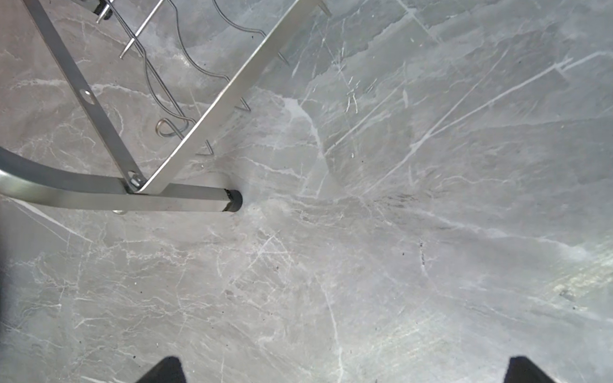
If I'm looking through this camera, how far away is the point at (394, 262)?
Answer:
The point at (394, 262) sits about 20.0 cm away.
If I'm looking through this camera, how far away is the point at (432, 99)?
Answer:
The point at (432, 99) sits about 19.5 cm away.
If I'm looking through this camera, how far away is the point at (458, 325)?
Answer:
The point at (458, 325) sits about 18.0 cm away.
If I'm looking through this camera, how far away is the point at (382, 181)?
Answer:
The point at (382, 181) sits about 20.7 cm away.
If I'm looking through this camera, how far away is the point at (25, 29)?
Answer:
The point at (25, 29) sits about 39.4 cm away.
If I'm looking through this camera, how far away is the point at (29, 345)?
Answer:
The point at (29, 345) sits about 35.7 cm away.
